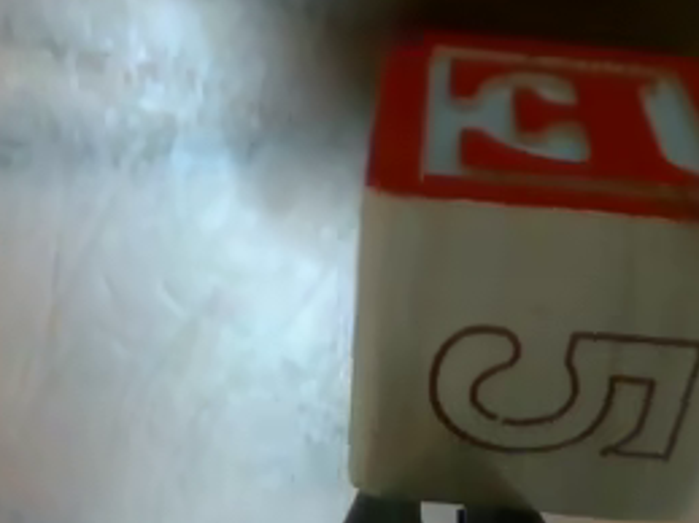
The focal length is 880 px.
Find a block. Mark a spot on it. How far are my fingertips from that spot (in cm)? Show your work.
Where the fingertips would meet: pixel (413, 513), depth ≈ 9.5 cm
Block: pixel (576, 238), depth ≈ 6.1 cm
Forward = object depth − fingertip depth = 6.1 − 9.5 = -3.4 cm
Right of the fingertips ≈ 1.1 cm
Down from the fingertips ≈ -3.2 cm
Distance = √(forward² + right² + down²) = √((-3.4)² + 1.1² + (-3.2)²) = 4.8 cm
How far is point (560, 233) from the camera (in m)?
0.061
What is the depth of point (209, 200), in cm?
9.4
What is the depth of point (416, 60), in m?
0.079
